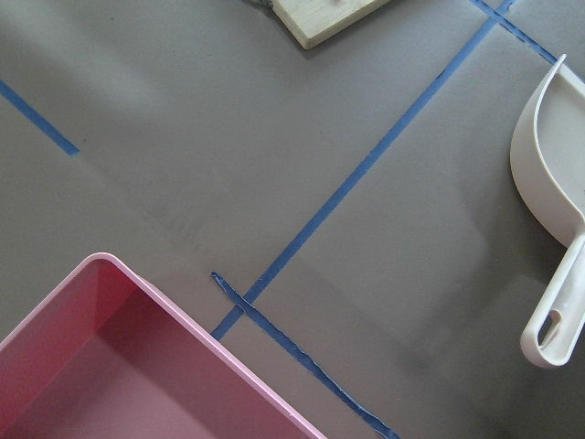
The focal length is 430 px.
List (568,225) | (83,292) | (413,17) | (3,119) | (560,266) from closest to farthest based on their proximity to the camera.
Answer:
(83,292) → (560,266) → (568,225) → (3,119) → (413,17)

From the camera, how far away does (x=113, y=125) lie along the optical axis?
397mm

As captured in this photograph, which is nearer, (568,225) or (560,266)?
(560,266)

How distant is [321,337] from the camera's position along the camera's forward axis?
36.8 centimetres

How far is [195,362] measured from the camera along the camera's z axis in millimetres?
353

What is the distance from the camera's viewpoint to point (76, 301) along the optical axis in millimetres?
292

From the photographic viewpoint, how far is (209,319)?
365mm

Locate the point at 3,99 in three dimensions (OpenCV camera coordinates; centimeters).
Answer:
(-27.1, -11.5, 39.5)

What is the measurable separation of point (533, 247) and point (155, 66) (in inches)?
15.73

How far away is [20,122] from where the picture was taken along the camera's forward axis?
392mm

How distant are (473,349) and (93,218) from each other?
356mm

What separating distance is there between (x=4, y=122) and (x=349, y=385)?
0.391 meters

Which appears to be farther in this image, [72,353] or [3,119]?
[3,119]

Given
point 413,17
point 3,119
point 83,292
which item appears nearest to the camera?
point 83,292

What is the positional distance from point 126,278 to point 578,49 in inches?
19.97

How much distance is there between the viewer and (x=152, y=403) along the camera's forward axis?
1.128 feet

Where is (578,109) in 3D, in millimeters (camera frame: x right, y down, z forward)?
(293, -116, 434)

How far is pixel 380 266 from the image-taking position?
0.385 metres

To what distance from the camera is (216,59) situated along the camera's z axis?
0.419 meters

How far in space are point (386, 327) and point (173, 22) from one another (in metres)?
0.359

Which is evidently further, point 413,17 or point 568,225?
point 413,17

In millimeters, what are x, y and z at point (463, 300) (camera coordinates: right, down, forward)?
(154, 71, 384)

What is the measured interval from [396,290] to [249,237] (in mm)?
140
